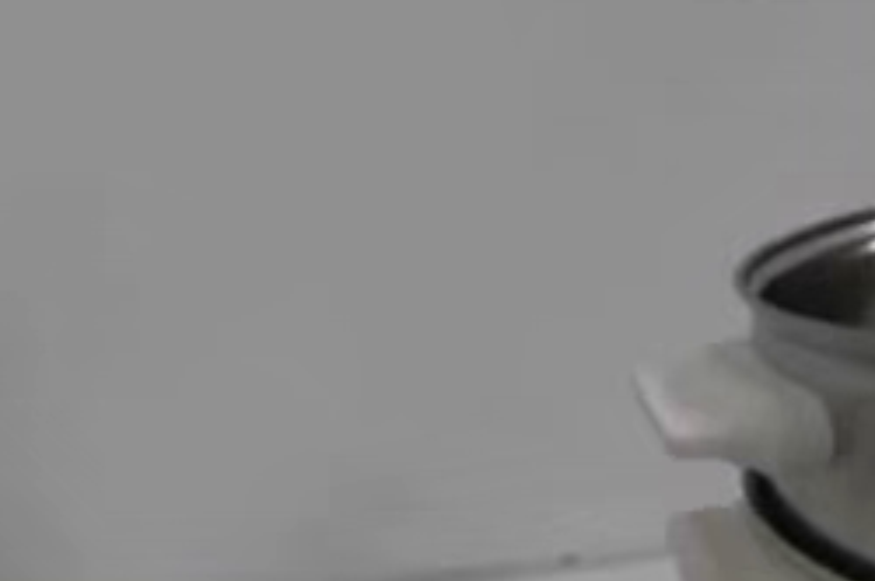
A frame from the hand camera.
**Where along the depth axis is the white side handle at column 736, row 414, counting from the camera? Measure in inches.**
13.0 in

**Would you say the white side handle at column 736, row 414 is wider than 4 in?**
no

